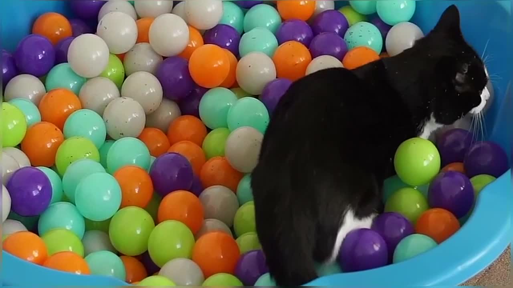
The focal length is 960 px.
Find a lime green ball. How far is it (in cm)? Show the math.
Location: (417, 161)
Opposite edges: (412, 185), (421, 138)
Apparent span = √((421 − 412)² + (185 − 138)²) = 48 px
Real span ≈ 6.3 cm
Depth = focal length × real span ÷ apparent span = 960 × 6.3 ÷ 48 = 126.0 cm
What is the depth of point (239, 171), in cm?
130.1
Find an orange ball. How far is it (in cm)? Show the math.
Location: (216, 253)
Opposite edges: (192, 251), (240, 255)
Apparent span = √((240 − 192)² + (255 − 251)²) = 48 px
Real span ≈ 5.9 cm
Depth = focal length × real span ÷ apparent span = 960 × 5.9 ÷ 48 = 118.0 cm
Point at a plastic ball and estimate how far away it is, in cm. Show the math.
Location: (170, 242)
Opposite edges: (149, 253), (190, 231)
Apparent span = √((190 − 149)² + (253 − 231)²) = 47 px
Real span ≈ 5.8 cm
Depth = focal length × real span ÷ apparent span = 960 × 5.8 ÷ 47 = 118.5 cm
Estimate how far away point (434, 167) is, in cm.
124.6
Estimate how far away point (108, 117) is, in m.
1.345
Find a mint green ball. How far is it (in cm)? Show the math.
Location: (412, 247)
Opposite edges: (393, 255), (432, 239)
Apparent span = √((432 − 393)² + (255 − 239)²) = 42 px
Real span ≈ 5.0 cm
Depth = focal length × real span ÷ apparent span = 960 × 5.0 ÷ 42 = 114.3 cm
